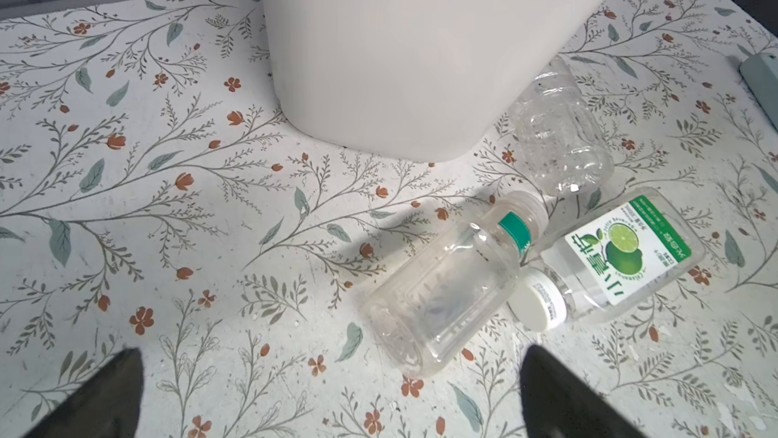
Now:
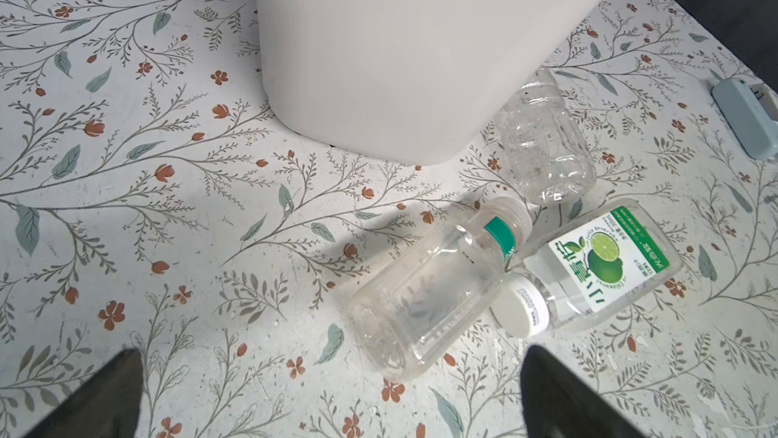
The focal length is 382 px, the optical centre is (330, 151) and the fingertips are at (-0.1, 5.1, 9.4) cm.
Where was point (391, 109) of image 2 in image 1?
[401, 109]
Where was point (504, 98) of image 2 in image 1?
[518, 90]
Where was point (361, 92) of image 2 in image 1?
[370, 95]
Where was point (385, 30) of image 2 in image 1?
[390, 35]
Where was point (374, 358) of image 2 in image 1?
[393, 355]
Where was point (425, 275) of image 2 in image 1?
[442, 272]
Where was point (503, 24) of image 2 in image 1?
[509, 23]
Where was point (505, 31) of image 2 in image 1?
[512, 30]
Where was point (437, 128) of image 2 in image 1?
[448, 124]
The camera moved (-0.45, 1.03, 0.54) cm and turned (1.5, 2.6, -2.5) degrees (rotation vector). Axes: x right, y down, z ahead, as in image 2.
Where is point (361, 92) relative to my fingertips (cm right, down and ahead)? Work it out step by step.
Match in image 1: (370, 95)
Lens distortion: small
Corrected for the turn = (370, 95) rotated by (-1.5, -2.6, 2.5) degrees = (355, 107)
Parallax in y = 107 - 92 = 15 px
Pixels from centre = 107 - 151 = -44 px
Depth = (focal length × move down - pixels from centre × move ahead) / parallax = (382 × 1.03 - (-44) × 0.54) / 15 = (393.46 - (-23.76)) / 15 = 417.22 / 15 = 27.8 cm
Right of the camera ≈ 2.3 cm
Down from the camera ≈ -4.0 cm
Offset = (right, down, depth) - fingertips = (2.3, -4.0, 27.8) - (-0.1, 5.1, 9.4) = (2.4, -9.1, 18.4) cm
Is that point where the fingertips would close? no
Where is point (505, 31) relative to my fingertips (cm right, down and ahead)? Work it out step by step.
Match in image 1: (512, 30)
Lens distortion: small
Corrected for the turn = (512, 30) rotated by (-1.5, -2.6, 2.5) degrees = (495, 51)
Parallax in y = 51 - 31 = 20 px
Pixels from centre = 51 - 151 = -100 px
Depth = (focal length × move down - pixels from centre × move ahead) / parallax = (382 × 1.03 - (-100) × 0.54) / 20 = (393.46 - (-54)) / 20 = 447.46 / 20 = 22.4 cm
Right of the camera ≈ 10.3 cm
Down from the camera ≈ -6.6 cm
Offset = (right, down, depth) - fingertips = (10.3, -6.6, 22.4) - (-0.1, 5.1, 9.4) = (10.4, -11.7, 13.0) cm
Is that point where the fingertips would close? no
